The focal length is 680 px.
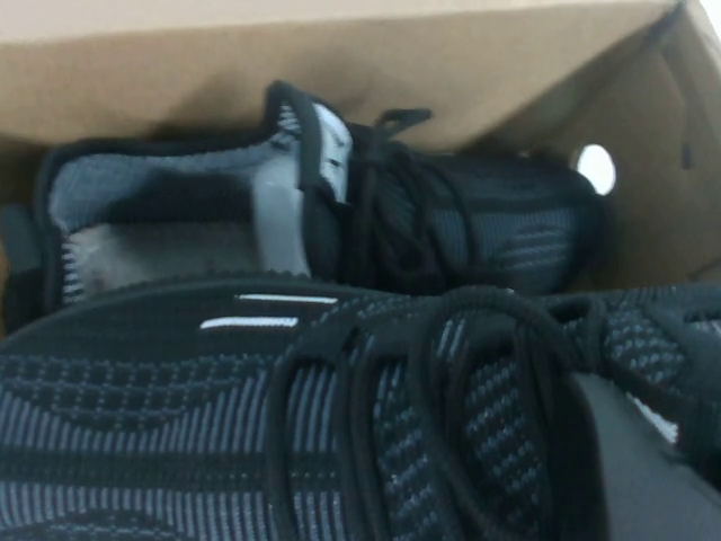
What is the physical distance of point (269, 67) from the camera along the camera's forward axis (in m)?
0.227

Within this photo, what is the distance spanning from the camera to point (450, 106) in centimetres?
29.2

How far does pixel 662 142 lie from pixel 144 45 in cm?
21.5

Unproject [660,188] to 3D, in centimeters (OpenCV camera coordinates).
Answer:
(13.3, -4.2, 30.1)

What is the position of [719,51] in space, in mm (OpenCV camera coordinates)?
(138, -90, 263)

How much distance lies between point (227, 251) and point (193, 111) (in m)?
0.079

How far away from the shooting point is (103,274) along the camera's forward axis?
281 millimetres

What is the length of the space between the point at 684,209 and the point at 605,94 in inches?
2.57

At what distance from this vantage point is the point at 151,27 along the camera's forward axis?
0.194 meters

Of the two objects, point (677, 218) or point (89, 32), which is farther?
point (677, 218)

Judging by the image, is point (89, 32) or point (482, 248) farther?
point (482, 248)

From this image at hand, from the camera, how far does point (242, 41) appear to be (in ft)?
0.693

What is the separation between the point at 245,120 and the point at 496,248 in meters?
0.114

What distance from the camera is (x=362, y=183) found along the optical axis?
0.241 meters

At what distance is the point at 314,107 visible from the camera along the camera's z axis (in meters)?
0.220

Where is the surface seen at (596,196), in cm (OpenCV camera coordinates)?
(11.3, -4.2, 32.4)

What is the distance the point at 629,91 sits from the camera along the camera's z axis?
0.304 m

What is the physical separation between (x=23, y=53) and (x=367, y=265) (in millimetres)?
126

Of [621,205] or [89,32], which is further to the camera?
[621,205]

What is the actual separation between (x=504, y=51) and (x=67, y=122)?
15.9 centimetres

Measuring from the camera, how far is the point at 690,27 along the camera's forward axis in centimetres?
26.8
